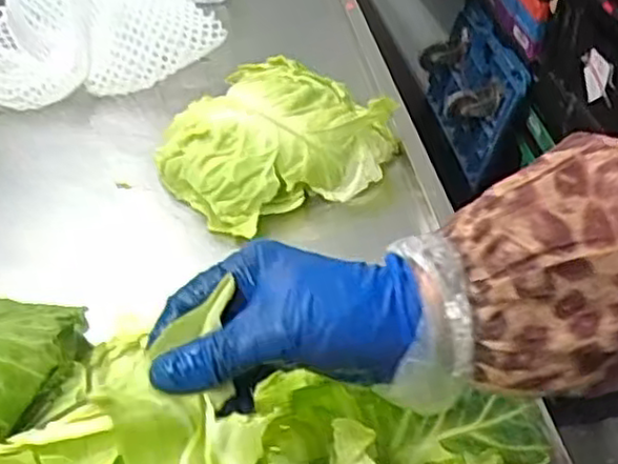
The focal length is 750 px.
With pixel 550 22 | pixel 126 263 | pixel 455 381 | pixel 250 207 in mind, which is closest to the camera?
pixel 455 381

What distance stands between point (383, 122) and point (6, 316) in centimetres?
36.0

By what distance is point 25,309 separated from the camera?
51.5cm

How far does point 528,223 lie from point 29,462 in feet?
0.863

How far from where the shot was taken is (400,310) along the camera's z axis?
0.311m

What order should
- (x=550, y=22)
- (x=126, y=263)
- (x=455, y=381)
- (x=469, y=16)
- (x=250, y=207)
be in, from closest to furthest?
(x=455, y=381) < (x=250, y=207) < (x=126, y=263) < (x=550, y=22) < (x=469, y=16)

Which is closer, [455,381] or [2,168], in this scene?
[455,381]

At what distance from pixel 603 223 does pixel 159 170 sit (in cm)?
46.1

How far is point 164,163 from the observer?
0.681 metres

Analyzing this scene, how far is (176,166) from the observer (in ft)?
2.189

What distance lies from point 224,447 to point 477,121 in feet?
4.137

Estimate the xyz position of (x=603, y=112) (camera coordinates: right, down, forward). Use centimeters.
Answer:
(47.8, -19.4, 118.8)

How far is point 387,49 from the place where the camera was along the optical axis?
166.5 cm

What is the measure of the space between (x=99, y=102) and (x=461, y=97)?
34.15 inches

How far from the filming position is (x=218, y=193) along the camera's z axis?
2.074ft

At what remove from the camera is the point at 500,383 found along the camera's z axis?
12.98 inches

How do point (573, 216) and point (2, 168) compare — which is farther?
point (2, 168)

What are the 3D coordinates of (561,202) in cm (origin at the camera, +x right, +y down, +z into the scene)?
(11.1, -1.3, 32.2)

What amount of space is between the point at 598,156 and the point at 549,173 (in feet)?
0.080

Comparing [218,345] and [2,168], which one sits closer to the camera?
[218,345]

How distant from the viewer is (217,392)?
31.8cm

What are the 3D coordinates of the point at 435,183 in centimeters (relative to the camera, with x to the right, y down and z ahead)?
(12.6, -4.8, 73.6)

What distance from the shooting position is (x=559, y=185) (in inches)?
12.97
